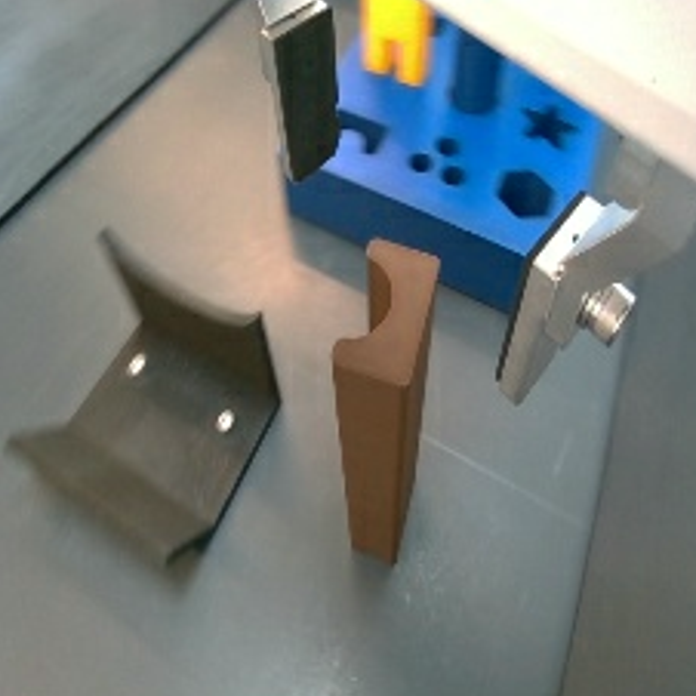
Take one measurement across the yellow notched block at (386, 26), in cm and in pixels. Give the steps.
True span ≈ 5.8 cm
Edges: (361, 26), (429, 26)
Span in pixels = 429 - 361 = 68 px
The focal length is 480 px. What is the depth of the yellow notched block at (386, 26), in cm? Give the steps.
Distance from the camera = focal length × true span / span in pixels = 480 × 5.8 / 68 = 40.9 cm
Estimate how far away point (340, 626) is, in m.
0.27
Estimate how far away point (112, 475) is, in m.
0.29
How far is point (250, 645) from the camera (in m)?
0.27
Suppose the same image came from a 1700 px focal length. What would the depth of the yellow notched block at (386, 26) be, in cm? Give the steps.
Distance from the camera = focal length × true span / span in pixels = 1700 × 5.8 / 68 = 145.0 cm
